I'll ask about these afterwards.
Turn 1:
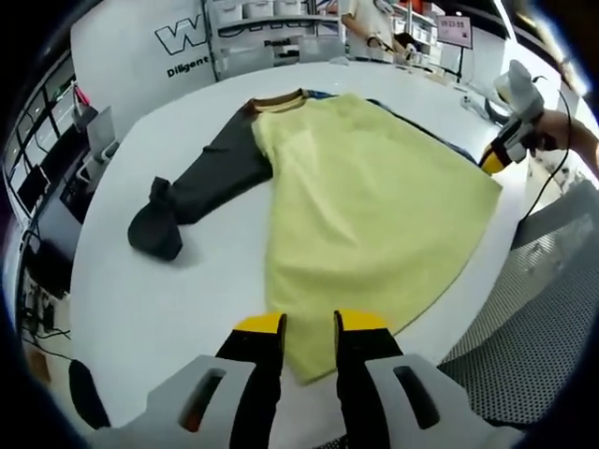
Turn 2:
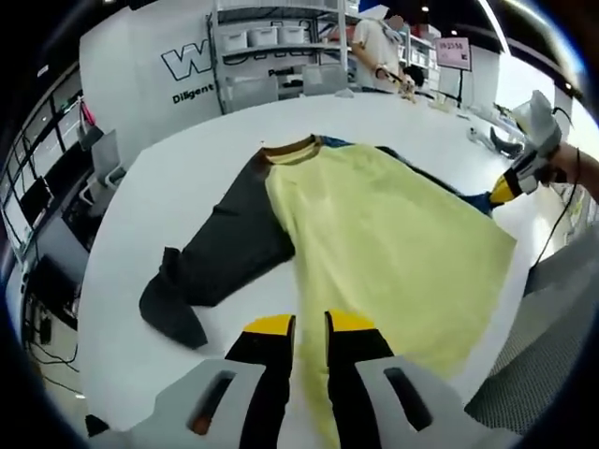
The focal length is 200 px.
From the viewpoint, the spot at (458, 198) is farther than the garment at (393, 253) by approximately 3.9cm.
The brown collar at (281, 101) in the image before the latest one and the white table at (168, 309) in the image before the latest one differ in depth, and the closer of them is the white table.
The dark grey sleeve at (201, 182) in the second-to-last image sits 22.0cm from the camera.
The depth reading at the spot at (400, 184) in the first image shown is 20.0cm.
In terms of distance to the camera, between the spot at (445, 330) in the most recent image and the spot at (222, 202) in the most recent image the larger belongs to the spot at (222, 202) in the most recent image.
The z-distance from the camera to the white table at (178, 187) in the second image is 35.0cm.
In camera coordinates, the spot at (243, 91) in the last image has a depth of 155.3cm.
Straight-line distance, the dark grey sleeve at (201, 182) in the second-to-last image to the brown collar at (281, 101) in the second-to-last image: 25.7cm.
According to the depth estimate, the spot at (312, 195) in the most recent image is 24.5cm from the camera.
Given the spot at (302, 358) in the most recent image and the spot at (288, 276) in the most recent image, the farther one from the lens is the spot at (288, 276) in the most recent image.
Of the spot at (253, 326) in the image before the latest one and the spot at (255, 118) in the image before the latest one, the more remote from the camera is the spot at (255, 118) in the image before the latest one.
